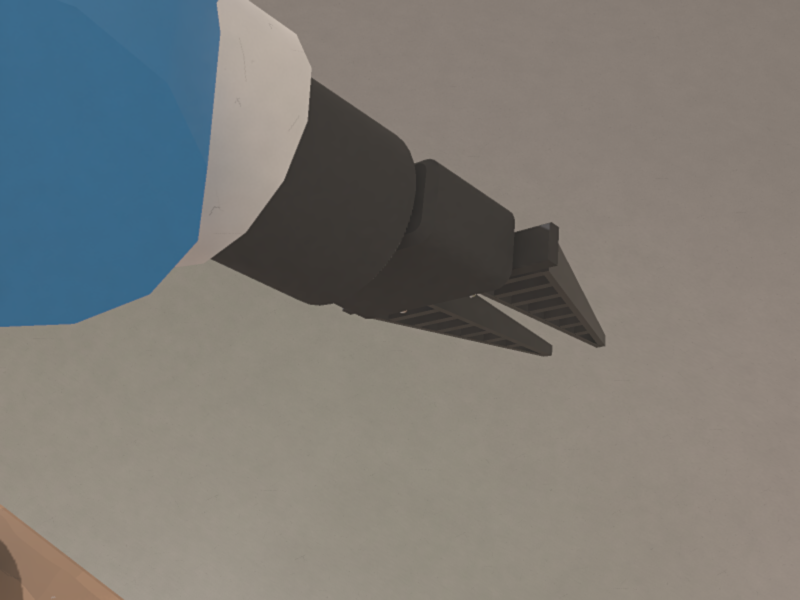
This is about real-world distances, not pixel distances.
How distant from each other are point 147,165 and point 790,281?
2036mm

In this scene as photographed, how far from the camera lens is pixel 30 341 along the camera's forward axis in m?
1.937

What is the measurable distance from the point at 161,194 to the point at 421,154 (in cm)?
211.0

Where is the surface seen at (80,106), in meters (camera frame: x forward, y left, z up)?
(0.222, 0.070, 0.042)

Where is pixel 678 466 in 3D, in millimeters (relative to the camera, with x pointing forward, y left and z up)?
(1779, -487, -291)

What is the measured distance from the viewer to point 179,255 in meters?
0.258

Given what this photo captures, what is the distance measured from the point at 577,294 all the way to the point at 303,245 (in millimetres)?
135

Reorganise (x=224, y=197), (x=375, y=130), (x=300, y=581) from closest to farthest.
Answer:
(x=224, y=197) < (x=375, y=130) < (x=300, y=581)

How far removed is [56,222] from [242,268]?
0.282ft

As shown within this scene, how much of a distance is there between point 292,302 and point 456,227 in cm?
168.9

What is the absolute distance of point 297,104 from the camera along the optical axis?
0.954 feet

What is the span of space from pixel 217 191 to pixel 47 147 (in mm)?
60

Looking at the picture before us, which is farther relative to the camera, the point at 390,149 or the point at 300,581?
the point at 300,581

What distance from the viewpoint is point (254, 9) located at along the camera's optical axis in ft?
0.977

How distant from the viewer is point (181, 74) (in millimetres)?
231

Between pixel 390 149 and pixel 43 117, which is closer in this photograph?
pixel 43 117

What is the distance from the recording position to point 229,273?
2066 millimetres

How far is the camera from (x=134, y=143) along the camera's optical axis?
23.1cm

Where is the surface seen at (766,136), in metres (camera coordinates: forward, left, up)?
(2.396, -0.863, 0.385)

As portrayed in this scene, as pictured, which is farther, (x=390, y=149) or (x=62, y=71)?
(x=390, y=149)

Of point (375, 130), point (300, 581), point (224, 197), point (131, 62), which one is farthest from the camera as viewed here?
point (300, 581)

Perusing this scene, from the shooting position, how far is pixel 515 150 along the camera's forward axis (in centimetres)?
234.4

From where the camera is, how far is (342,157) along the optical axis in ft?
1.029
